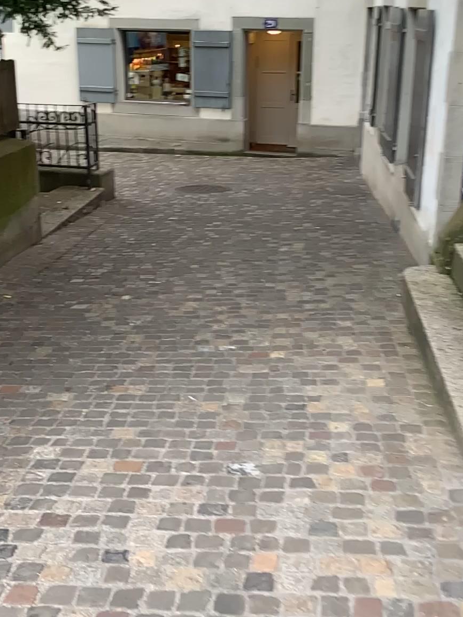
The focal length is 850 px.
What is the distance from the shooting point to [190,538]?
9.37ft

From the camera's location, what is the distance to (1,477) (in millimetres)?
3297

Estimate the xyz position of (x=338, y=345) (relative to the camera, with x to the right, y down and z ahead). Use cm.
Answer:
(58, 20, 470)

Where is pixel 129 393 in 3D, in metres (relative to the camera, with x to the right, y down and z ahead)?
(-0.49, 0.41, 4.11)

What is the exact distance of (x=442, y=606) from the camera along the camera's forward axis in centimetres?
247

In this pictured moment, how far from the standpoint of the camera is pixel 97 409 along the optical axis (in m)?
3.93

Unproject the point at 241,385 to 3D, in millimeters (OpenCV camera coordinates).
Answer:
(50, 375, 4167)

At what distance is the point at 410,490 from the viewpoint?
10.2 feet

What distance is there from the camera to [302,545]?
9.18 ft

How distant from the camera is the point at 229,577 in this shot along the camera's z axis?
2636 millimetres

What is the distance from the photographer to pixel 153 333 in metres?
4.99

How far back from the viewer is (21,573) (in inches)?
105
